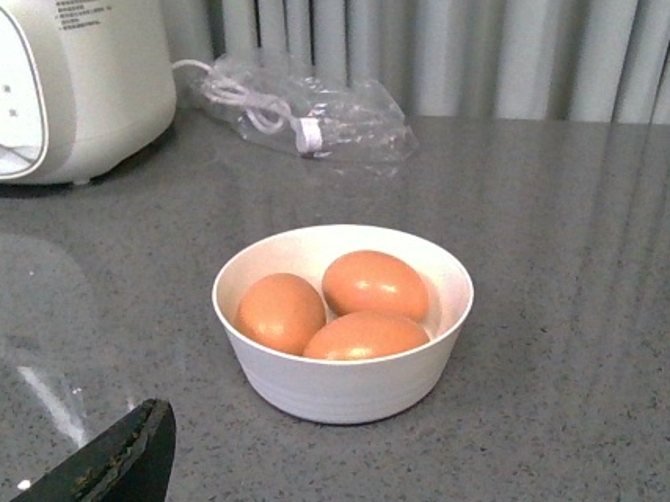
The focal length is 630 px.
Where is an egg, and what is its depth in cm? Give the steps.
Pixel: (367, 334)
Endpoints: (309, 341), (422, 328)
Span in pixels = √((422 − 309)² + (341 − 328)²) = 114 px
True span ≈ 4.9 cm
Distance = focal length × true span / span in pixels = 630 × 4.9 / 114 = 27.1 cm
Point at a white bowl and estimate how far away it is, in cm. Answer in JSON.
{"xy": [325, 391], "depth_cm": 25.1}
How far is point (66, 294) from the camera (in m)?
0.365
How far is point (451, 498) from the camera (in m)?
0.241
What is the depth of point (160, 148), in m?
0.586
